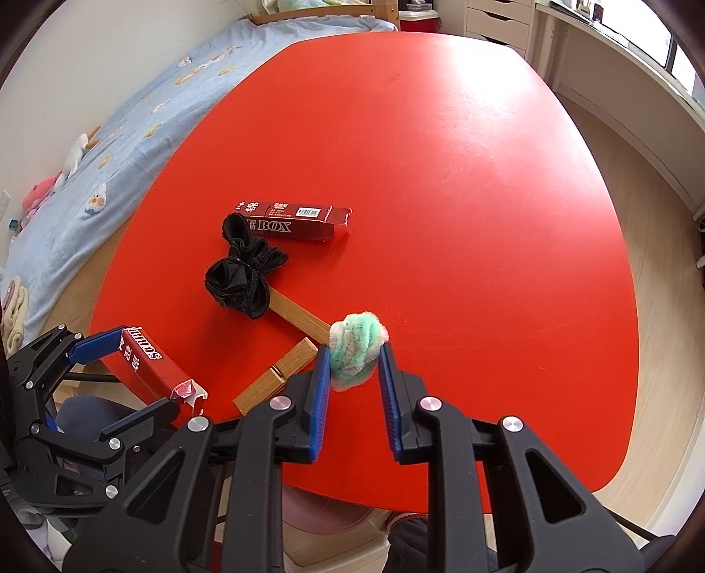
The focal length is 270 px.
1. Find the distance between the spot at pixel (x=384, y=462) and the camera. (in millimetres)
about 124 mm
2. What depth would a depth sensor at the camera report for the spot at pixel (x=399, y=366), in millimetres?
about 145 mm
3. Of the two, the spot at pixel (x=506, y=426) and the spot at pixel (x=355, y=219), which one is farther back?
the spot at pixel (x=355, y=219)
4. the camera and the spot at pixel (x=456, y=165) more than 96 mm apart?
yes
